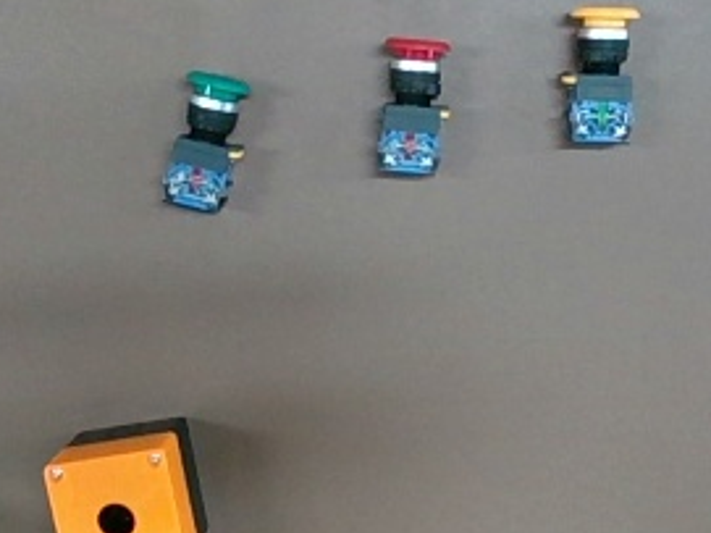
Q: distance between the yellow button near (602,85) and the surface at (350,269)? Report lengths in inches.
7.3in
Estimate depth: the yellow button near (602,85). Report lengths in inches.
22.7in
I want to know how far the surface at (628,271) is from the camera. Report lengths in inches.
24.2in
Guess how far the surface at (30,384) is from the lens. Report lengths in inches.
25.4in
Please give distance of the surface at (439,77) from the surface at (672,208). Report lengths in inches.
6.4in
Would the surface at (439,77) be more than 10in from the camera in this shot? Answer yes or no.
yes
